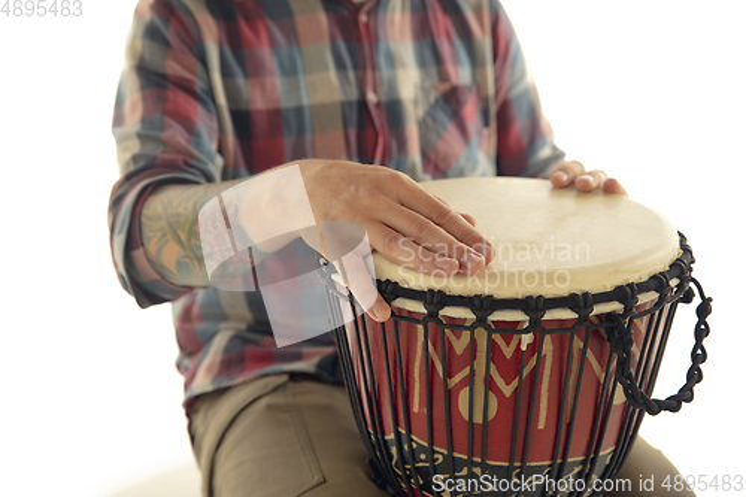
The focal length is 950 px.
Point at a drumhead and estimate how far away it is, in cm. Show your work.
Pixel: (546, 241)
Edges: (373, 255), (678, 238)
Size in the image = sqrt((678 - 373)^2 + (255 - 238)^2) = 305 px
Actual size ≈ 29.0 cm
Depth = focal length * actual size / size in the image = 950 * 29.0 / 305 = 90.3 cm
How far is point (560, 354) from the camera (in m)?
0.88
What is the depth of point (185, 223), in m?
1.03
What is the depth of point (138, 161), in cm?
109.0
